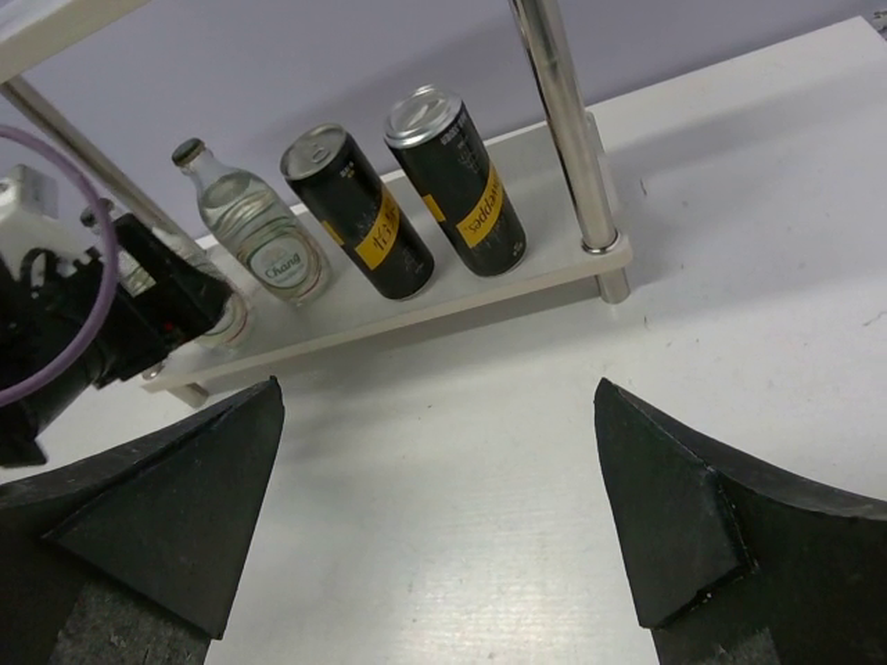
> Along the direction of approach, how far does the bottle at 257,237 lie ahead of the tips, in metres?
0.266 metres
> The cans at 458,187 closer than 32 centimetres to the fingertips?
yes
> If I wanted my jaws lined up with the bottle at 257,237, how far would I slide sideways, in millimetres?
162 millimetres left
